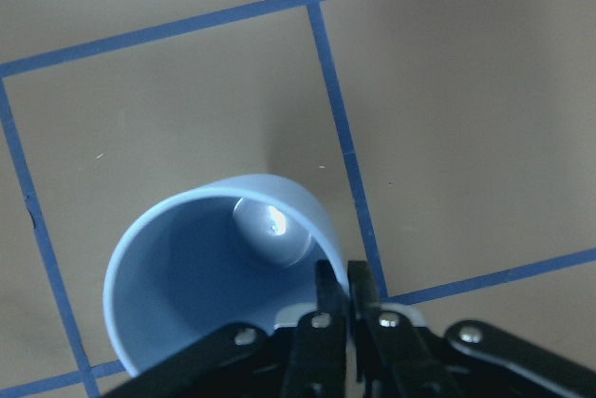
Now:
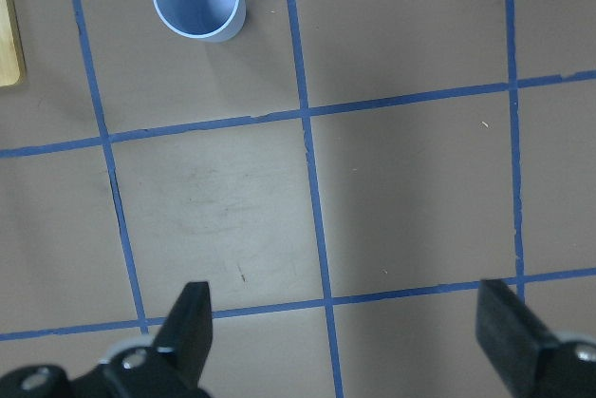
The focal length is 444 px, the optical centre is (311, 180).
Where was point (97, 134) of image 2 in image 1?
[71, 367]
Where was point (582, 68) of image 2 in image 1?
out of view
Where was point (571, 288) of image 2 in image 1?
out of view
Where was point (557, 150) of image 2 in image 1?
out of view
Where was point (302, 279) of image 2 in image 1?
out of view
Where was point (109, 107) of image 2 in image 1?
[87, 327]
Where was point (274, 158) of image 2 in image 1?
hidden
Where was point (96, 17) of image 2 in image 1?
[57, 200]
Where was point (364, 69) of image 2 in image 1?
[464, 234]
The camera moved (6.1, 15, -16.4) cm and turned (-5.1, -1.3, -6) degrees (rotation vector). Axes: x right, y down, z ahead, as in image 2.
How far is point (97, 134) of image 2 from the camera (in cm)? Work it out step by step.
Same point in image 1: (71, 367)
Lens distortion: small
Corrected for the turn = (71, 367) rotated by (5.1, 1.3, 6) degrees = (75, 296)
Parallax in y = 296 − 134 = 162 px
Pixels from centre = 296 − 180 = 116 px
Depth = (focal length × move down − pixels from centre × move ahead) / parallax = (444 × 15 − 116 × (-16.4)) / 162 = (6660 − (-1902.4)) / 162 = 8562.4 / 162 = 52.9 cm
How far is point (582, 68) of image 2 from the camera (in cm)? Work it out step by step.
Same point in image 1: out of view, so can't triangulate
Depth by eye ≈ 50.0 cm
